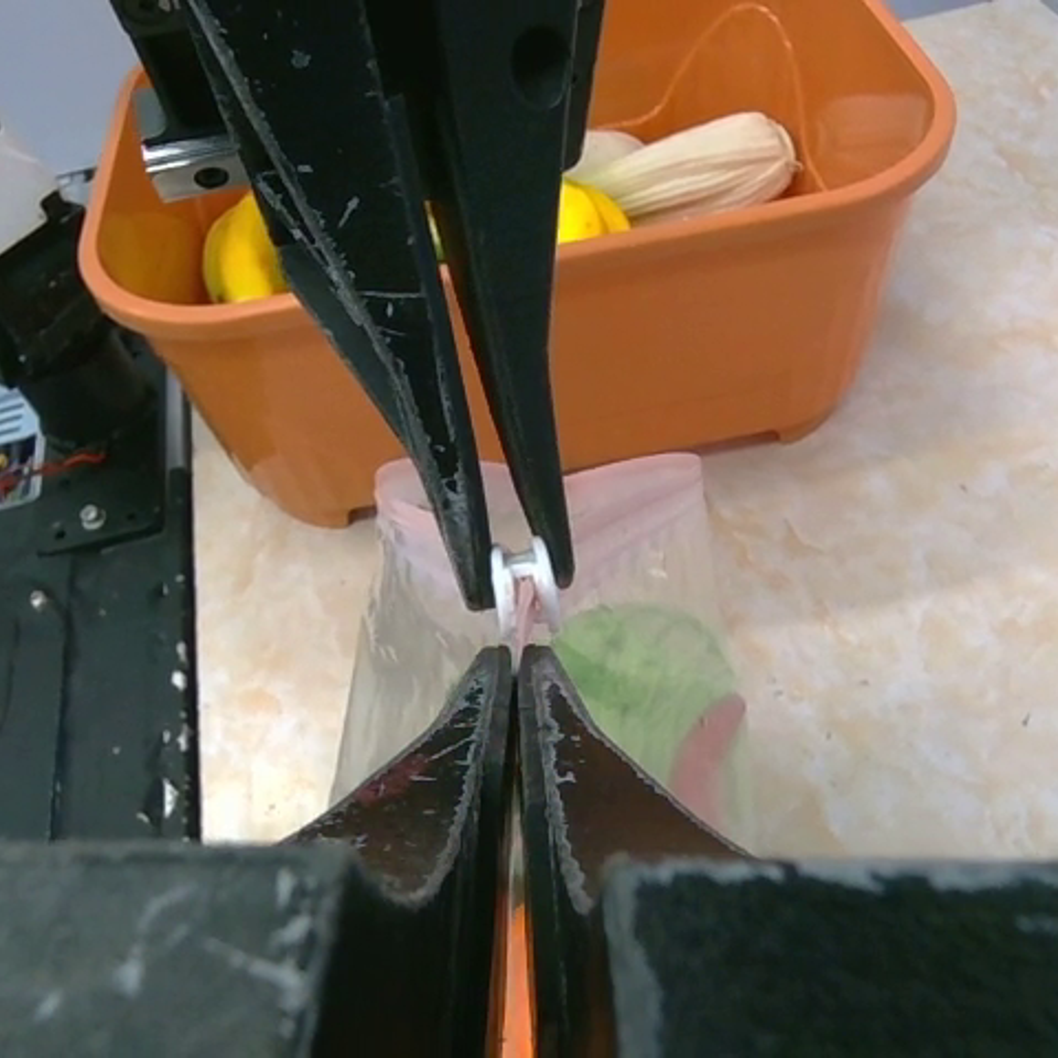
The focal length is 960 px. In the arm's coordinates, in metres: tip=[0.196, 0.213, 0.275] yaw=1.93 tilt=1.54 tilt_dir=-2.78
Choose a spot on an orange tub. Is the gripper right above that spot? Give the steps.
Orange tub: pixel (719, 307)
Where the gripper would land: (588, 1029)
Gap right in the image: about 0.071 m
Gap up in the image: about 0.257 m
Image right, in the arm's axes = (cos(yaw), sin(yaw)) = (cos(1.93), sin(1.93)) = (-0.352, 0.936)
Image up, in the arm's axes = (-sin(yaw), cos(yaw)) = (-0.936, -0.352)
Move = gap right * image right + gap up * image up = 0.071 * (-0.352, 0.936) + 0.257 * (-0.936, -0.352) = (-0.266, -0.024) m
New position = tip + move = (0.196, 0.213) + (-0.266, -0.024) = (-0.070, 0.189) m
Distance to move = sqrt((-0.266)^2 + (-0.024)^2) = 0.267 m
Lined up (within 0.02 m)? 0.267 >= 0.02, so no
